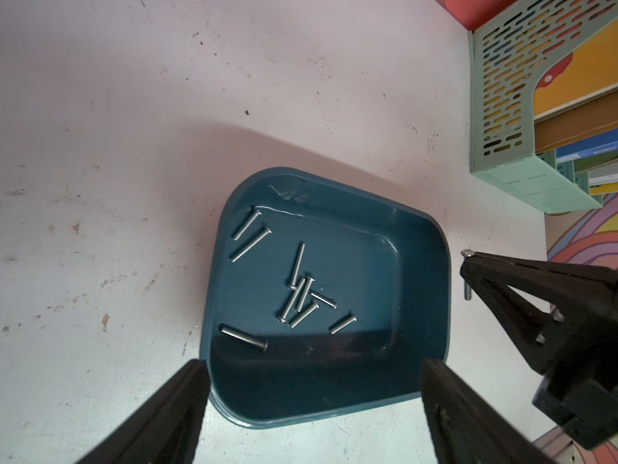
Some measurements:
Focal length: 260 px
the box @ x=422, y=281 horizontal side vs hand	right
camera range to the box (metres)	0.30
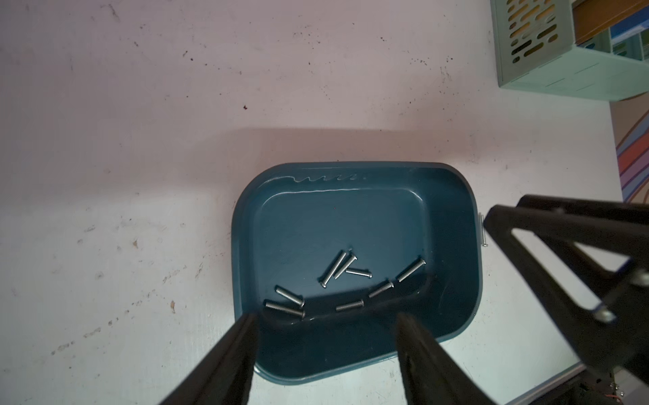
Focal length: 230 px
the storage box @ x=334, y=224 horizontal side vs hand	right
camera range to the storage box (metres)	0.26
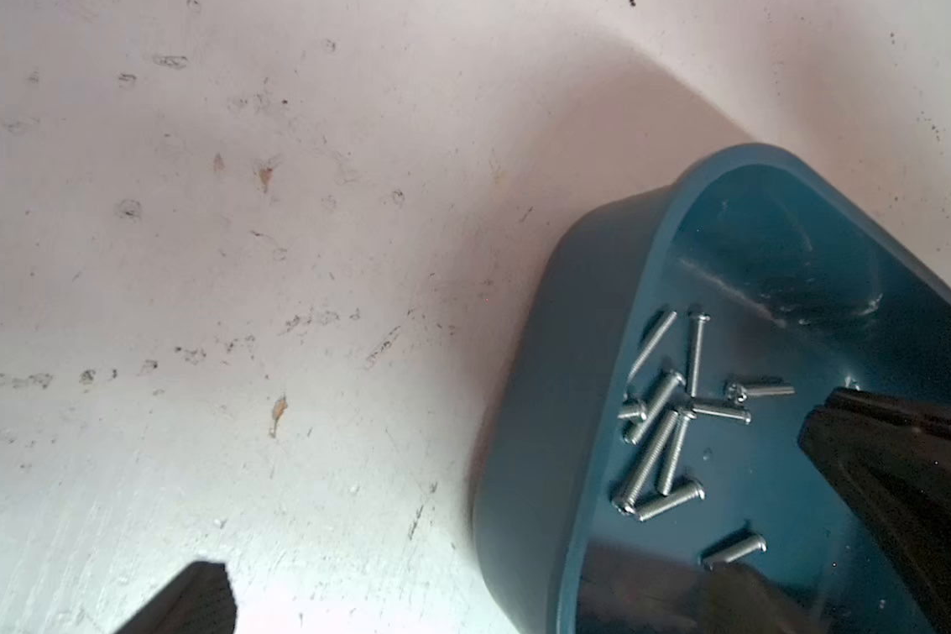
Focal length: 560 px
the screws @ x=662, y=434 horizontal side vs hand	right
camera range to the screws @ x=662, y=434 (metres)	0.23
